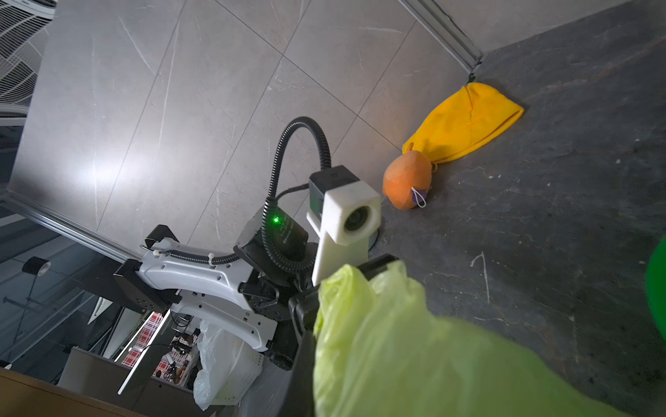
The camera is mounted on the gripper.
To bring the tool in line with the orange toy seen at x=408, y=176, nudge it right.
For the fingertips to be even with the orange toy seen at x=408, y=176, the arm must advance 15in.
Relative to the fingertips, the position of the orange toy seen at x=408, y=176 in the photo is higher.
